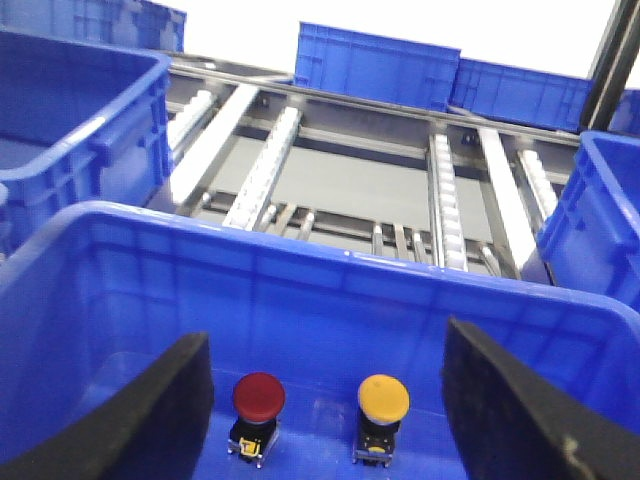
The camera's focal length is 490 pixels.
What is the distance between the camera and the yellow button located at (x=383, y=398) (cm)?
37.3

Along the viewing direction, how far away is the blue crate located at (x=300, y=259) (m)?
0.369

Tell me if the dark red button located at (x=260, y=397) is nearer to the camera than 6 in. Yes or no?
No.

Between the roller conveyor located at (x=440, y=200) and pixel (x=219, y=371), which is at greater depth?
roller conveyor located at (x=440, y=200)

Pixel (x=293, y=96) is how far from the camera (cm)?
100.2

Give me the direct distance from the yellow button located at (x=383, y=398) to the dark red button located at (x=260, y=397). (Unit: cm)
9.2

